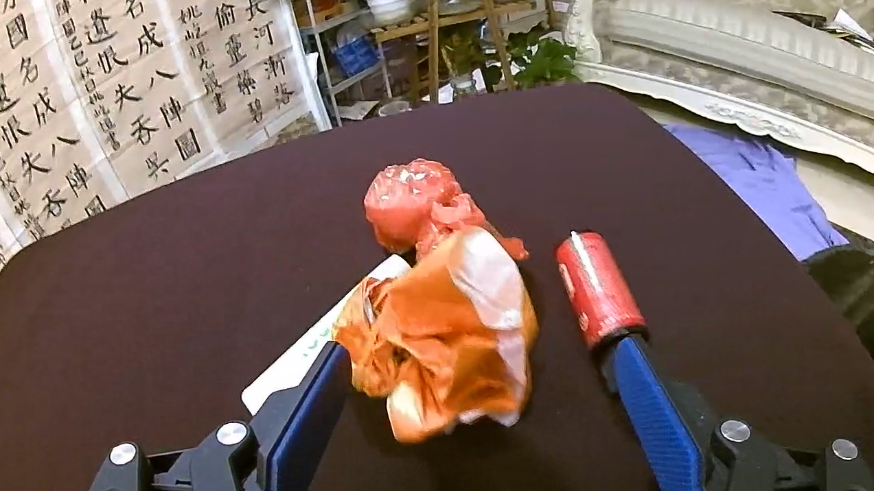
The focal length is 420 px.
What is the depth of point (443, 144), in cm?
29.1
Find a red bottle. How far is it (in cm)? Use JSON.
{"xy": [601, 289], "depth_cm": 15.5}
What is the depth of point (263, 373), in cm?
16.0
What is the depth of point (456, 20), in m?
1.211
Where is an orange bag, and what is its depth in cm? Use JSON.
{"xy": [450, 341], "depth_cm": 11.2}
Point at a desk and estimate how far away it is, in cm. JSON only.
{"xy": [134, 272], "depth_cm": 22.5}
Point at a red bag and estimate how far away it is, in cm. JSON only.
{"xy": [412, 207], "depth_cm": 17.7}
